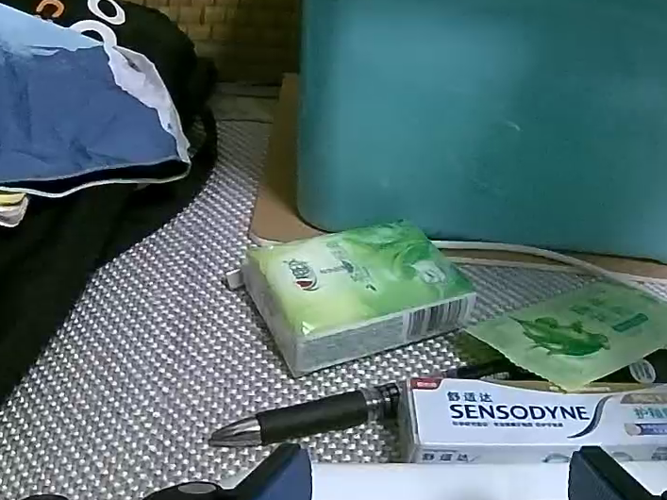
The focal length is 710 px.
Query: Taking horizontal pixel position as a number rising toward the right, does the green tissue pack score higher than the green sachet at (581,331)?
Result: No.
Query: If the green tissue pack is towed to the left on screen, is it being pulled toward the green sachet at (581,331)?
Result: No.
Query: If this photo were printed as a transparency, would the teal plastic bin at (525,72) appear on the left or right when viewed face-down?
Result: Left.
